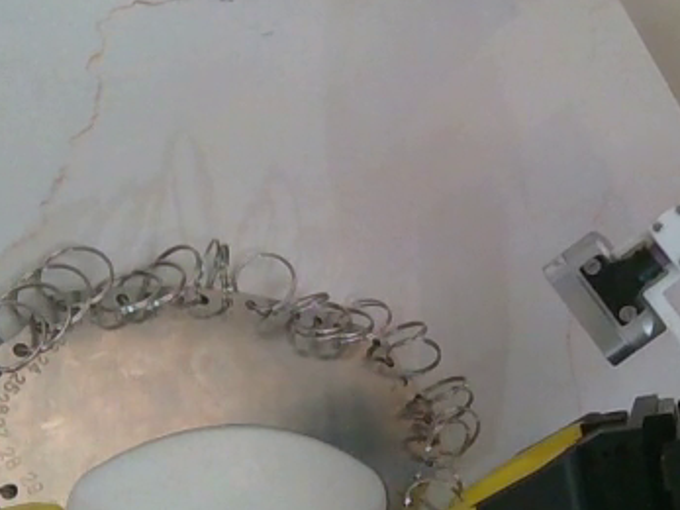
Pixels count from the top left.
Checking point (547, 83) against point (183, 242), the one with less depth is point (183, 242).
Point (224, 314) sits 29.1cm from the camera.
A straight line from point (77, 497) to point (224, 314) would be 8.0cm long.
